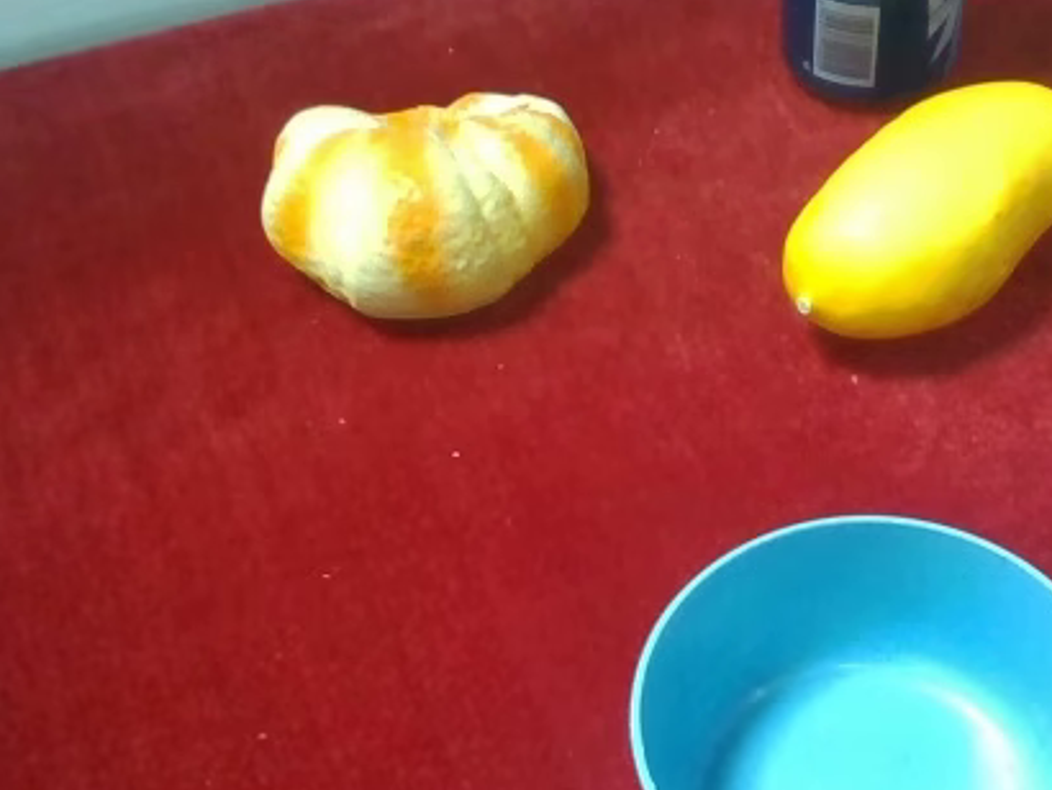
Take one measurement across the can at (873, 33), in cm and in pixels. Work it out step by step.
True span ≈ 6.1 cm
Opposite edges: (783, 33), (958, 33)
Apparent span = 958 − 783 = 175 px
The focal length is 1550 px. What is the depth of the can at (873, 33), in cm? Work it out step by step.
Distance = focal length × true span / apparent span = 1550 × 6.1 / 175 = 54.0 cm
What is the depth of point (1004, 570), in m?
0.37
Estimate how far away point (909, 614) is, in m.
0.40
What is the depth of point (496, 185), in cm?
48.2
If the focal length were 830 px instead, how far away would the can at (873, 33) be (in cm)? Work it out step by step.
Distance = focal length × true span / apparent span = 830 × 6.1 / 175 = 28.9 cm
